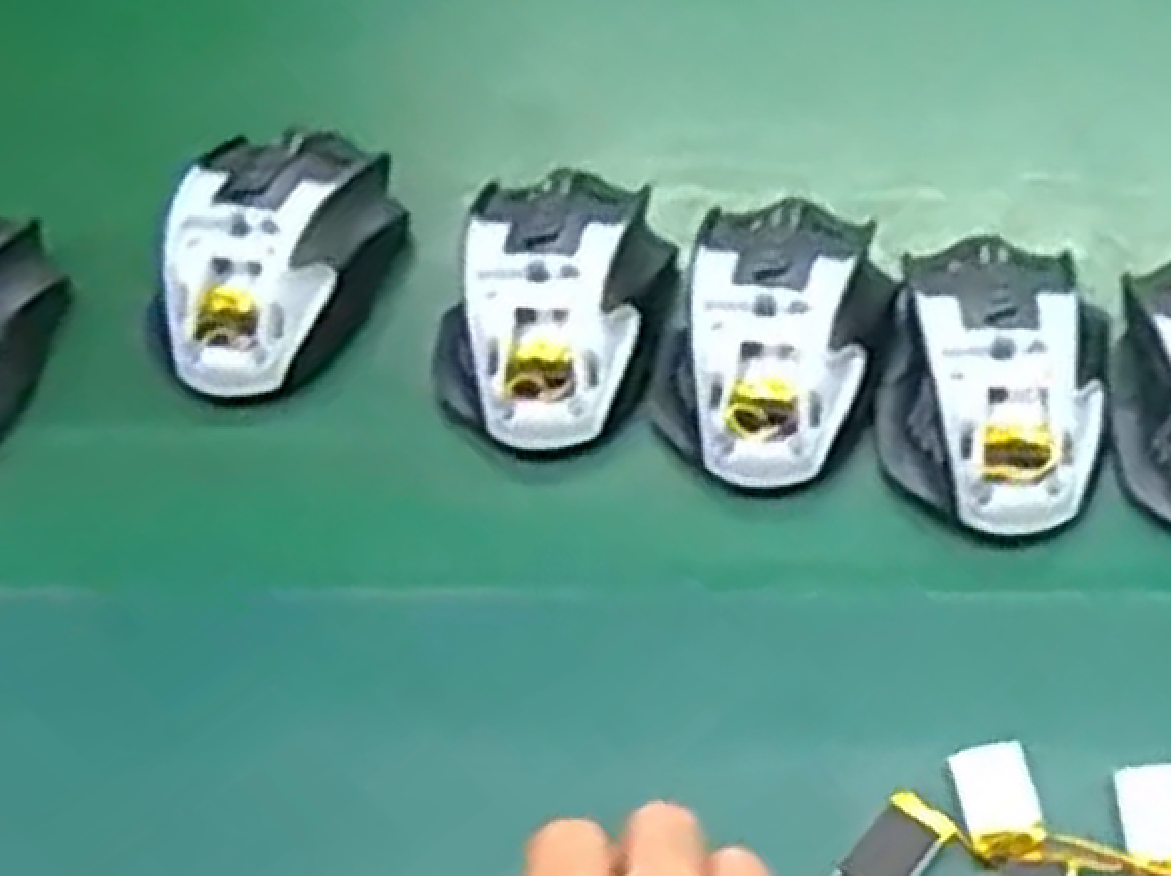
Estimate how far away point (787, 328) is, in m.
0.515
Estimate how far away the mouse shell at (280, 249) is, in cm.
56.3
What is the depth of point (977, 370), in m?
0.505
